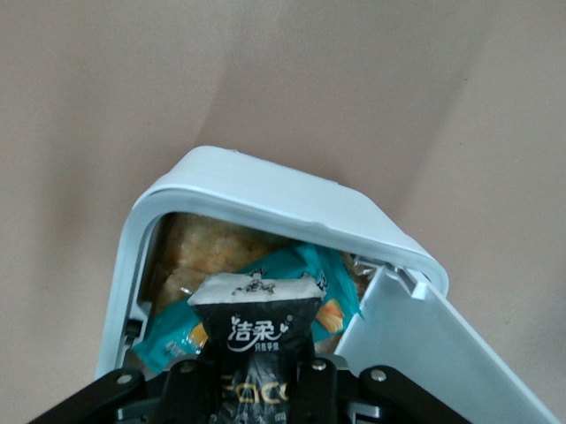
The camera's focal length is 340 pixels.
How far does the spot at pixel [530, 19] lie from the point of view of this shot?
23.1 cm.
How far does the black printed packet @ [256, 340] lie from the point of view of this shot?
11.6 cm.
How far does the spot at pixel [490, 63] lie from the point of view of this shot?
24.0 cm.
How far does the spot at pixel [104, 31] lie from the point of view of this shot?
21.1 cm.
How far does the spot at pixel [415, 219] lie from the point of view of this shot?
28.1 cm.
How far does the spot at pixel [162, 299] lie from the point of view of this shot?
17.7 cm.
